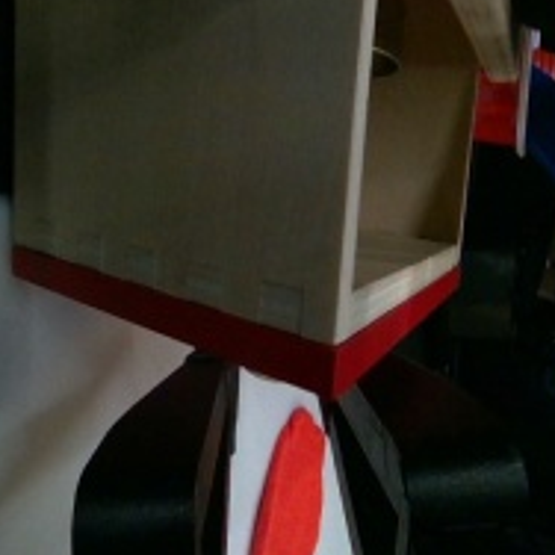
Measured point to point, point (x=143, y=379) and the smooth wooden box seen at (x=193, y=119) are 3.9 inches apart.
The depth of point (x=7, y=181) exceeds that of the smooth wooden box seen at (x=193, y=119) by 1.5 inches.
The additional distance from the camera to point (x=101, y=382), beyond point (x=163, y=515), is 3.0 inches.
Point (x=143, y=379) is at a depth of 6.4 inches.
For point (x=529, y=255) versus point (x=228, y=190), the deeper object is point (x=529, y=255).
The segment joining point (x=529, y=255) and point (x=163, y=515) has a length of 20.3 inches.
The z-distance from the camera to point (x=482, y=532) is 2.9 inches.
